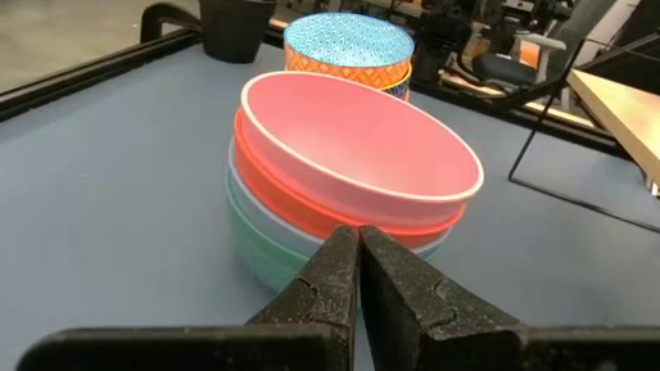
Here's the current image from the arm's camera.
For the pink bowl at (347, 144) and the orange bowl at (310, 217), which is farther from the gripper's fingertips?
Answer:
The pink bowl
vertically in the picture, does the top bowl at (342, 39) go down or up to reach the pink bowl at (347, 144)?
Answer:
Down
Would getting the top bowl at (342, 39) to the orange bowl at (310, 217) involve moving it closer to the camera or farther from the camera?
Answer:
Closer
